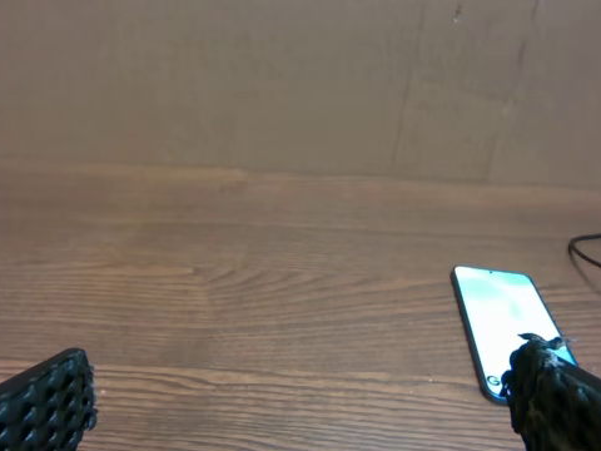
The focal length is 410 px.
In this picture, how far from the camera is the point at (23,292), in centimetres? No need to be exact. 35 cm from the camera.
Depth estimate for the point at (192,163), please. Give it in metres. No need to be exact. The point at (192,163) sits about 0.61 m away.
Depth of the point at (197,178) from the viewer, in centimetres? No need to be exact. I'd say 58 cm.
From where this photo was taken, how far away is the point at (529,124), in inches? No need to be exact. I'd estimate 24 in.
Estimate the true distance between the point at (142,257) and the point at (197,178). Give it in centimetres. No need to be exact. Estimated: 20 cm.
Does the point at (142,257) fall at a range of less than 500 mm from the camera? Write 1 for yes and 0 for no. 1
